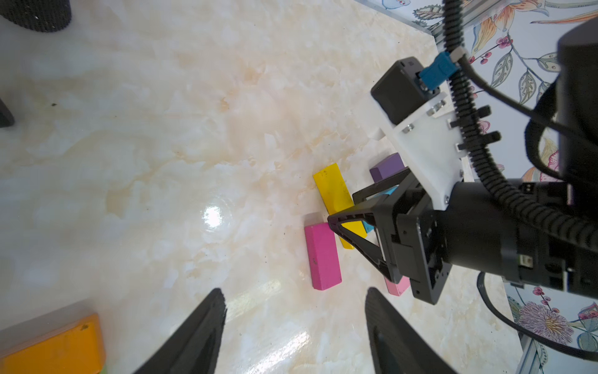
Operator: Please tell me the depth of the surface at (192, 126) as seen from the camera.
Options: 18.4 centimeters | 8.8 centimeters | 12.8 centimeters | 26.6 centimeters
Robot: 18.4 centimeters
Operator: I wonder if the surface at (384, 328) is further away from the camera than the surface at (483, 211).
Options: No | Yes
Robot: No
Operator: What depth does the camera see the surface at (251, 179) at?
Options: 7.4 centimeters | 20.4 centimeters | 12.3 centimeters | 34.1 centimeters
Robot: 20.4 centimeters
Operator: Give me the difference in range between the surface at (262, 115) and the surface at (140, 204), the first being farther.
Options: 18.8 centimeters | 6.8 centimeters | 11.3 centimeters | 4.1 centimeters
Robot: 6.8 centimeters
